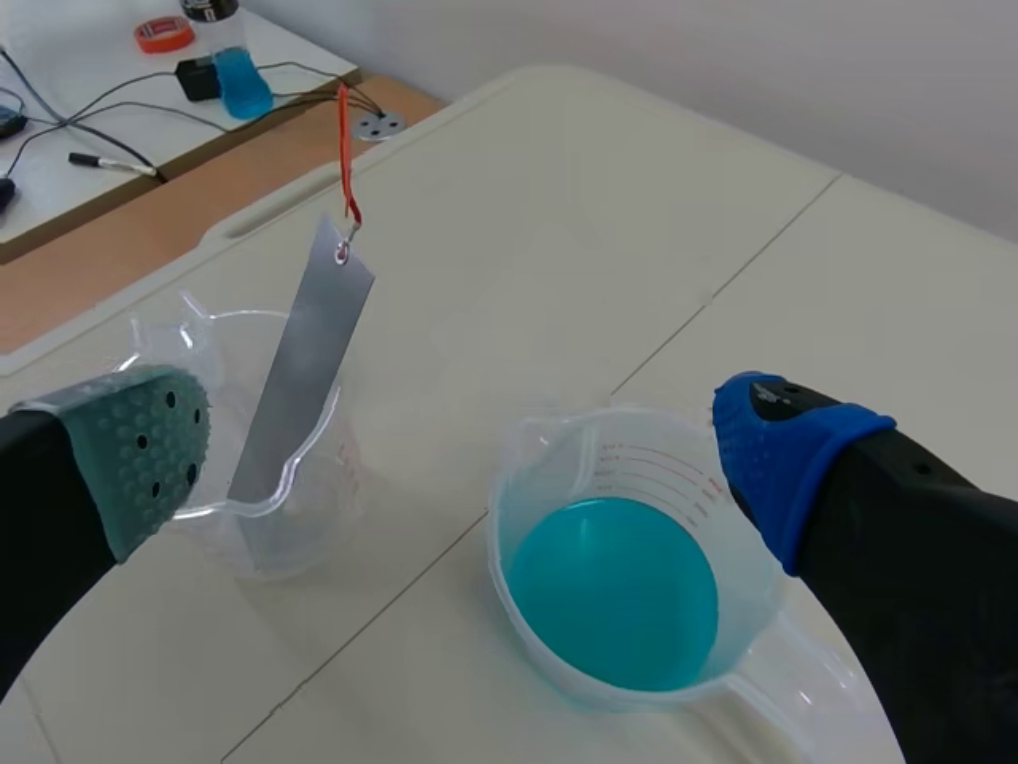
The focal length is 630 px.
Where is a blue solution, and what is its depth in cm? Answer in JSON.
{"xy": [610, 580], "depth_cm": 24.1}
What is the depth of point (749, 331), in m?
0.338
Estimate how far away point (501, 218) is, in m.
0.404
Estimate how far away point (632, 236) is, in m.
0.388
